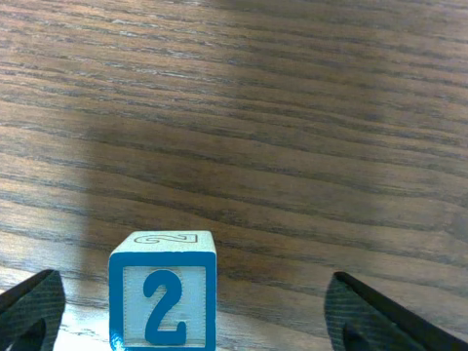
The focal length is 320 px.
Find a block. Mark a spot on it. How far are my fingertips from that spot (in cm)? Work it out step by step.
Where the fingertips would meet: pixel (188, 288), depth ≈ 9.5 cm
Block: pixel (162, 261), depth ≈ 8.5 cm
Forward = object depth - fingertip depth = 8.5 - 9.5 = -1.0 cm
Right of the fingertips ≈ -0.7 cm
Down from the fingertips ≈ -1.1 cm
Total distance = √(forward² + right² + down²) = √((-1.0)² + (-0.7)² + (-1.1)²) = 1.6 cm
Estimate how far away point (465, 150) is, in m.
0.115
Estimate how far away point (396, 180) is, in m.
0.116
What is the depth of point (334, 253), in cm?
11.6
